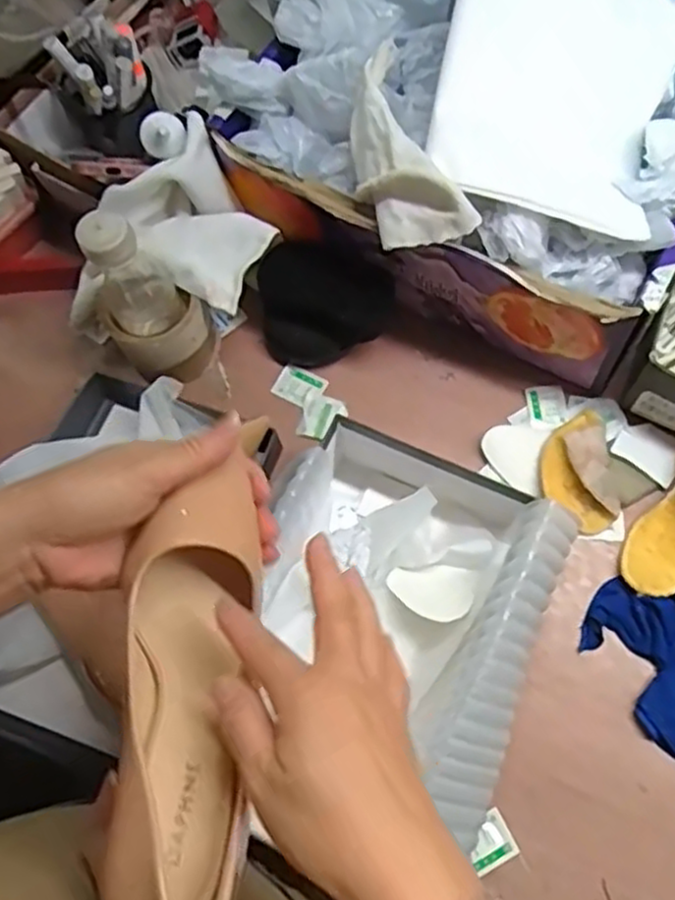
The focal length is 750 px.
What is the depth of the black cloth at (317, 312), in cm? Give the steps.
Opposite edges: (259, 300), (395, 300)
True size ≈ 13.0 cm
Apparent size = 395 - 259 = 136 px
Distance from the camera = focal length × true size / apparent size = 750 × 13.0 / 136 = 71.7 cm
